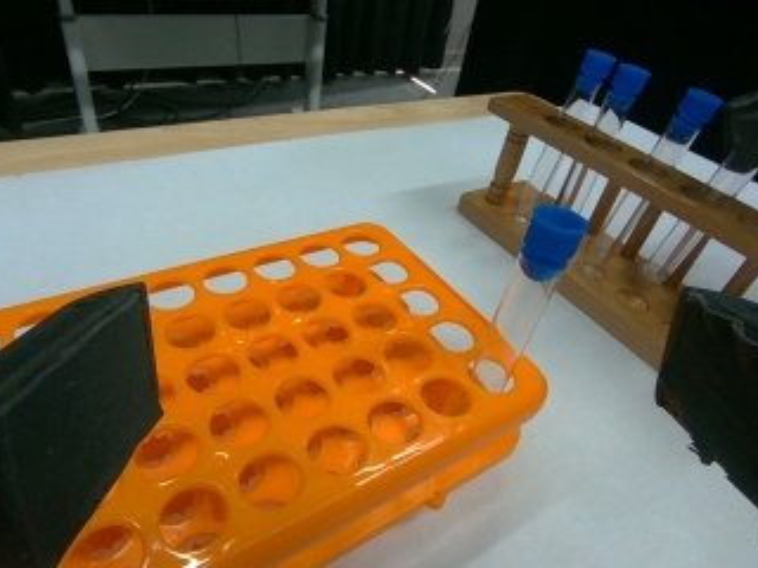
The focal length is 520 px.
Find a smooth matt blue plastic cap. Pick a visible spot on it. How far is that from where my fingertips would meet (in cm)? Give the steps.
Where the fingertips would meet: pixel (401, 319), depth ≈ 11.4 cm
Smooth matt blue plastic cap: pixel (557, 228), depth ≈ 14.6 cm
Ahead = object depth - fingertip depth = 14.6 - 11.4 = 3.2 cm
Right of the fingertips ≈ 4.7 cm
Down from the fingertips ≈ -2.4 cm
Straight-line distance = √(ahead² + right² + down²) = √(3.2² + 4.7² + (-2.4)²) = 6.2 cm
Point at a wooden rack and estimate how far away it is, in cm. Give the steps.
Location: (628, 301)
Edges: (611, 332), (690, 178)
Size in pixels = √((690 - 611)² + (332 - 178)²) = 173 px
Actual size ≈ 9.1 cm
Depth = focal length · actual size / size in pixels = 520 · 9.1 / 173 = 27.4 cm
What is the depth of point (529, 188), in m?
0.334
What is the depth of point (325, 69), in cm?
232.3
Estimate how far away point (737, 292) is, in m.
0.282
